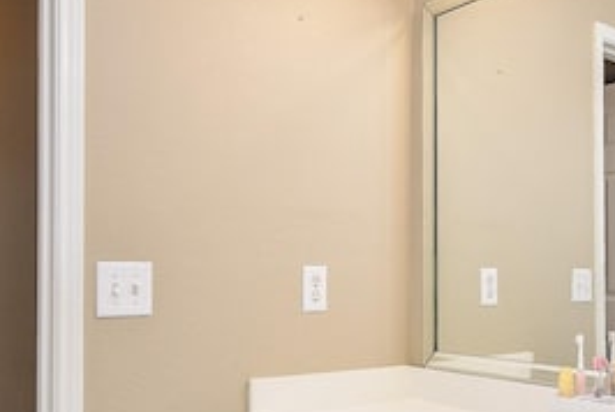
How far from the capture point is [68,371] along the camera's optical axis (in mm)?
1604

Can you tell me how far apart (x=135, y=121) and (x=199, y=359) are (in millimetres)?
575

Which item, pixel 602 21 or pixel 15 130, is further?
pixel 15 130

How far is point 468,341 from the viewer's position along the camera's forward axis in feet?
6.59

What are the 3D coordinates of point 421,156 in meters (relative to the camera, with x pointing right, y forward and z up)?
(0.34, 2.16, 0.14)

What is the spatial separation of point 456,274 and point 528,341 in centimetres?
31

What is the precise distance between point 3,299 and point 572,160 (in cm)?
243

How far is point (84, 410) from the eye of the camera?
162 cm

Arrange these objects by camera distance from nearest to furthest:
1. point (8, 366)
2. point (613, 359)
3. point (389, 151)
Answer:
point (613, 359) < point (389, 151) < point (8, 366)

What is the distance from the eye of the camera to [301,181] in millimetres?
1968

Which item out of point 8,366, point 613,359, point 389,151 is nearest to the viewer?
point 613,359

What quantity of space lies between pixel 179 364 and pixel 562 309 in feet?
3.16

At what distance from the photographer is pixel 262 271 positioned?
6.19 feet

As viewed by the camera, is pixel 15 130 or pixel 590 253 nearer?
pixel 590 253

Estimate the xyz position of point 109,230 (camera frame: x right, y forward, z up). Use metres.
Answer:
(-0.43, 1.70, -0.06)

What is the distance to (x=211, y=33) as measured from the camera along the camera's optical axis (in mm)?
1880

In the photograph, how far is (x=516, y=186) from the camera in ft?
6.50

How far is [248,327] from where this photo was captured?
1852mm

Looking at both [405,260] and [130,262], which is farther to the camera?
[405,260]

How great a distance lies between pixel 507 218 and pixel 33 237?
7.17 ft

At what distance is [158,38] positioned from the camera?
1805mm

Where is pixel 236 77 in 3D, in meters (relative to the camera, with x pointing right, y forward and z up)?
(-0.17, 1.90, 0.31)

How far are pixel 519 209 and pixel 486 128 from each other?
256mm
